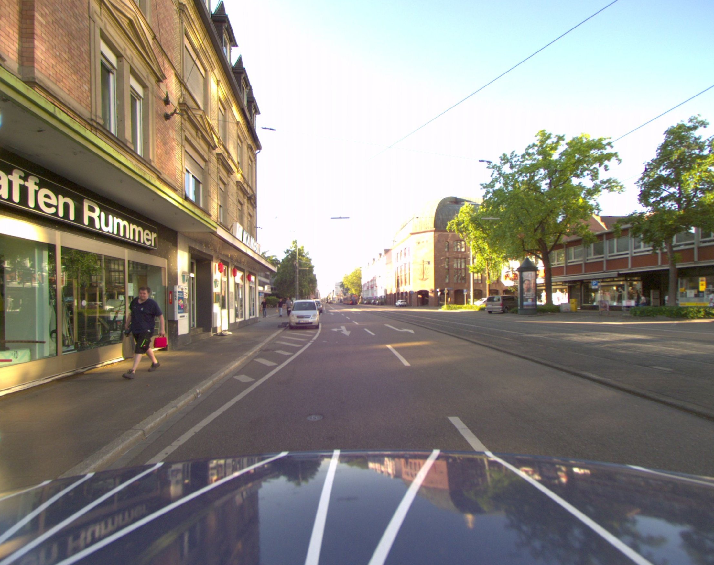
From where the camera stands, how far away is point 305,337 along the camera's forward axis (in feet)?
43.5

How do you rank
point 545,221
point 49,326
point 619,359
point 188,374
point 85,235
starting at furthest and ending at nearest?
point 545,221 > point 619,359 > point 188,374 > point 85,235 > point 49,326

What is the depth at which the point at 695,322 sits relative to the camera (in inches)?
754

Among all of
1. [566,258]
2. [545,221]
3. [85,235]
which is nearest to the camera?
[85,235]

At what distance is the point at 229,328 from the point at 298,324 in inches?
137

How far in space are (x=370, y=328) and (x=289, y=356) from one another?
838cm

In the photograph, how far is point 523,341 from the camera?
10580 mm

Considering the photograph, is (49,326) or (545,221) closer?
(49,326)

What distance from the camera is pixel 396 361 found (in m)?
7.71

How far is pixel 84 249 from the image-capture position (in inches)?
213

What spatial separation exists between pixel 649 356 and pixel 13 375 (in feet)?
42.8

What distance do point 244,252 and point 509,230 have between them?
25.8 metres

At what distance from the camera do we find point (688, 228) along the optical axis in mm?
23098

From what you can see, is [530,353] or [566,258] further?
[566,258]

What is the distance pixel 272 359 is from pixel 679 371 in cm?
917

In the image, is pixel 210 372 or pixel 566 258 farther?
pixel 566 258

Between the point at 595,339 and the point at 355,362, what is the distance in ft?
29.8

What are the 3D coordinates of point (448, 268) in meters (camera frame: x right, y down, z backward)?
(19.14, -2.82, -64.35)

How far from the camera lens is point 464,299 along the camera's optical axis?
2662 inches

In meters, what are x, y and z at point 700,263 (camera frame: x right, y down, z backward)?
(25.74, -1.30, -24.24)

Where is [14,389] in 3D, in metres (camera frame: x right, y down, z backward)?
(-5.07, 1.57, -3.91)

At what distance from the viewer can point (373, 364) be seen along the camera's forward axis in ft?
24.3

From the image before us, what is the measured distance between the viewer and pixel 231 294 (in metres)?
14.5
